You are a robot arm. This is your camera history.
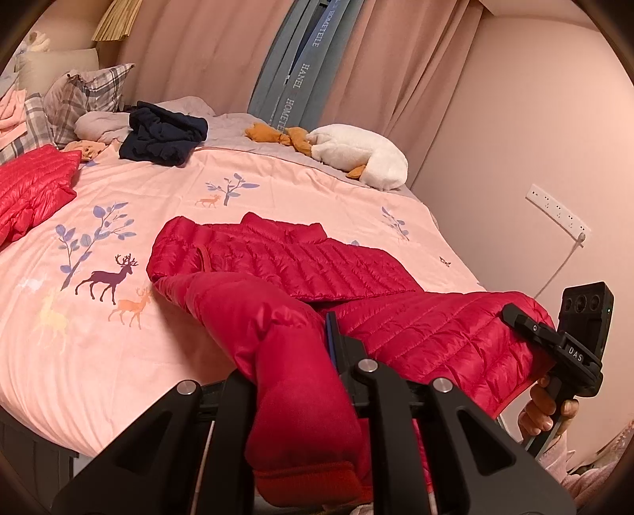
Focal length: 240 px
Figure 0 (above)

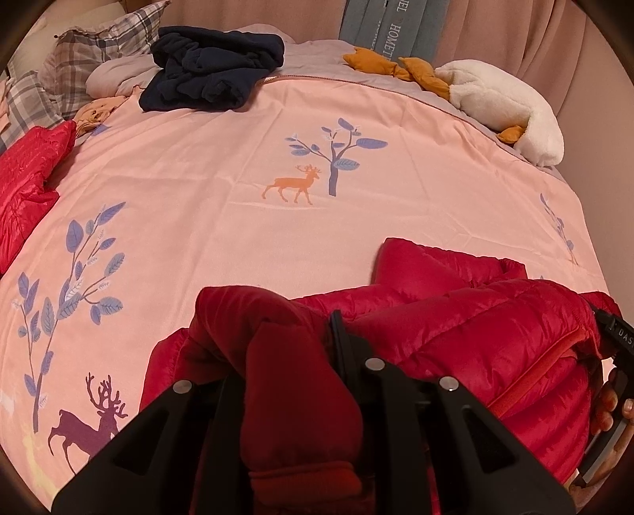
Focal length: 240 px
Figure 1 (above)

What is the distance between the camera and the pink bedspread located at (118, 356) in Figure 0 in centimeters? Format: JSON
{"answer_cm": 20.2}
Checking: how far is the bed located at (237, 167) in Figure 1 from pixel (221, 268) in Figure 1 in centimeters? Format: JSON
{"answer_cm": 14.6}
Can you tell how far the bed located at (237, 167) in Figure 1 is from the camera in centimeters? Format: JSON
{"answer_cm": 27.7}
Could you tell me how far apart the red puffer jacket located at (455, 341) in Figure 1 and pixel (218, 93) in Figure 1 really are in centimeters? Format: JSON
{"answer_cm": 47.1}
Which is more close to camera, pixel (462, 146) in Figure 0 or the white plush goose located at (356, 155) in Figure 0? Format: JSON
{"answer": "white plush goose located at (356, 155) in Figure 0"}
